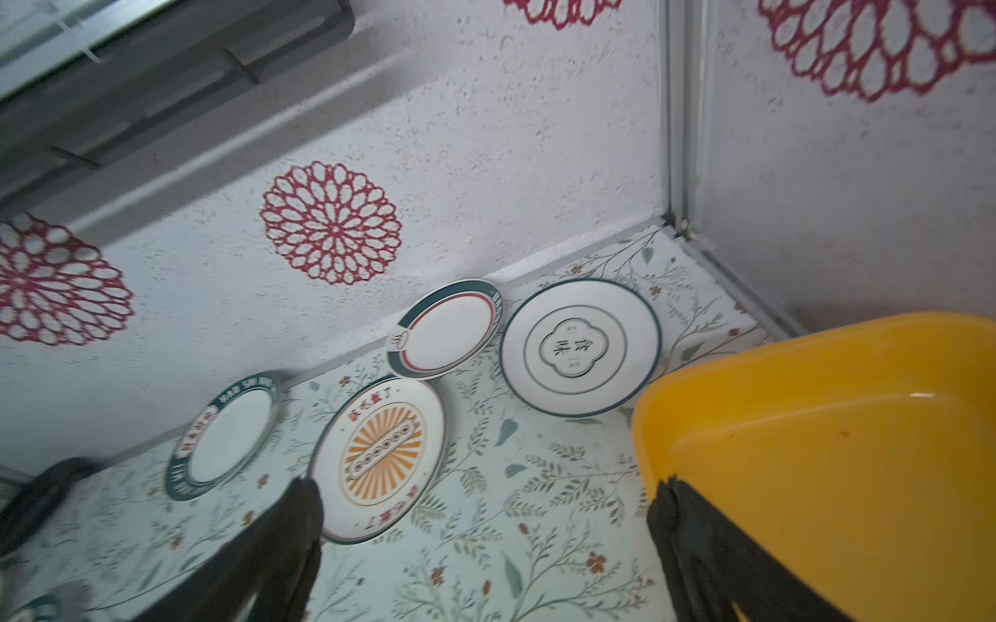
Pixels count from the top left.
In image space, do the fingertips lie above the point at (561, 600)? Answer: Yes.
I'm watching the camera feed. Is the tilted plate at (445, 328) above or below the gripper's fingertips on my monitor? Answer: In the image, the tilted plate at (445, 328) is above the gripper's fingertips.
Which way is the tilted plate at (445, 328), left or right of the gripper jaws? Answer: Confirmed: left.
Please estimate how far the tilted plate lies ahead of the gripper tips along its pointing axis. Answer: 0.373 m from the fingertips.
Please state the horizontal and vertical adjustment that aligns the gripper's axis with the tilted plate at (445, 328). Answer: It's 0.067 m to the left and 0.170 m down.
